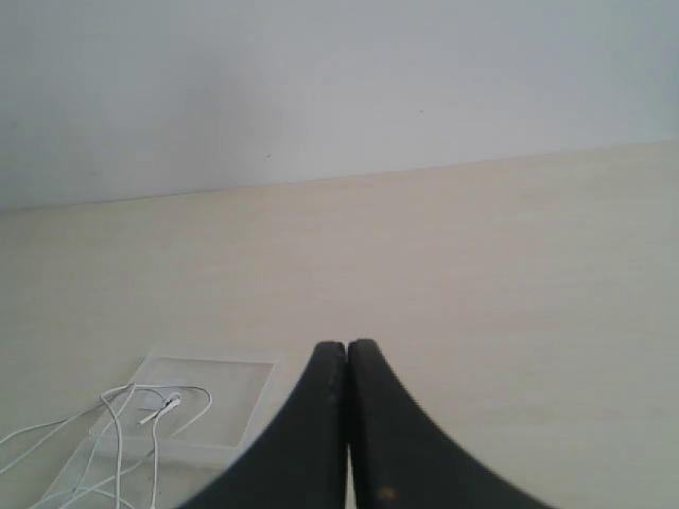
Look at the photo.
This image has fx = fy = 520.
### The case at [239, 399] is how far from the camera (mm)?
Roughly 382 mm.

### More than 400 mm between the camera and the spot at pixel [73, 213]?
yes

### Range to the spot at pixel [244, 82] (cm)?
Roughly 65.5 cm from the viewpoint.

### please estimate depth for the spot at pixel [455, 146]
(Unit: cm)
It's roughly 69.5 cm from the lens.

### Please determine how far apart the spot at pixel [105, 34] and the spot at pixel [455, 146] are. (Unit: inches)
I'd say 17.9 in.

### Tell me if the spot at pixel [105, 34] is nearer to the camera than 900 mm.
yes

